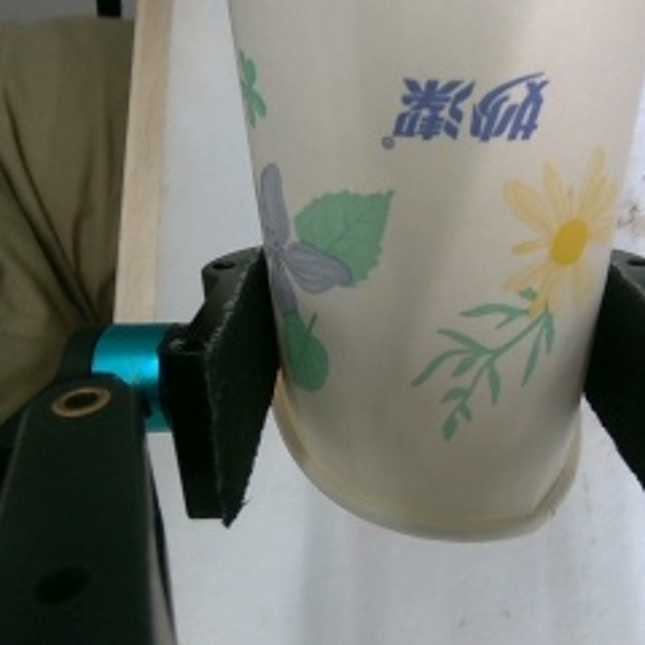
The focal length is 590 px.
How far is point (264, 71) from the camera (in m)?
0.08
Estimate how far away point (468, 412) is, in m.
0.09
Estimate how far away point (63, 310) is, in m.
0.30
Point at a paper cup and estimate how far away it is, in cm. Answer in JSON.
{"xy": [439, 111], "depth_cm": 6.9}
